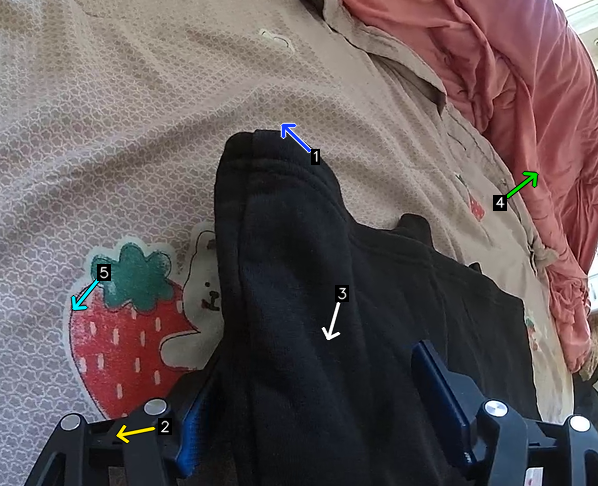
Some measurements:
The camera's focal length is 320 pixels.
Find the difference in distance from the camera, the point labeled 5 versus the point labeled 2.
Approx. 2.1 centimeters
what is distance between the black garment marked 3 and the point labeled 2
Approx. 7.0 centimeters
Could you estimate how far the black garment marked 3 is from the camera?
Approx. 9.4 centimeters
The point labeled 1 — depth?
Approx. 17.5 centimeters
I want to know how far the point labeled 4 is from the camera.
Approx. 56.0 centimeters
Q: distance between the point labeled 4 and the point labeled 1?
Approx. 67.4 centimeters
